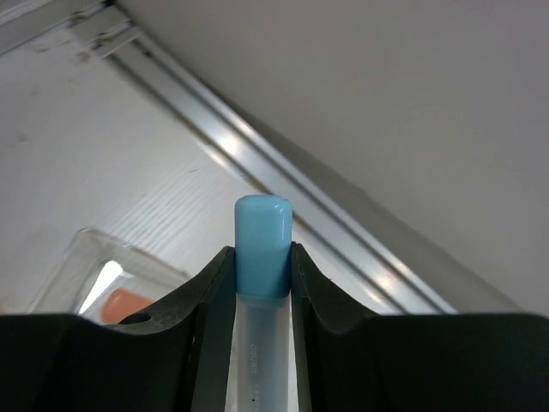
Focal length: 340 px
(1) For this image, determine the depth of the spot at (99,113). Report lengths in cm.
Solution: 27.9 centimeters
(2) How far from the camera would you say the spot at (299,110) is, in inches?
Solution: 12.7 inches
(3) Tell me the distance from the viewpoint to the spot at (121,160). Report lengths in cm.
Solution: 27.3 centimeters
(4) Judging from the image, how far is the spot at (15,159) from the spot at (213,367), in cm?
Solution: 24.7 centimeters
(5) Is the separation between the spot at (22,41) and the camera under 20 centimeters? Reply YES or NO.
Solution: NO
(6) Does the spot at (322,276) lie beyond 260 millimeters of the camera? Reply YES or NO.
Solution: NO
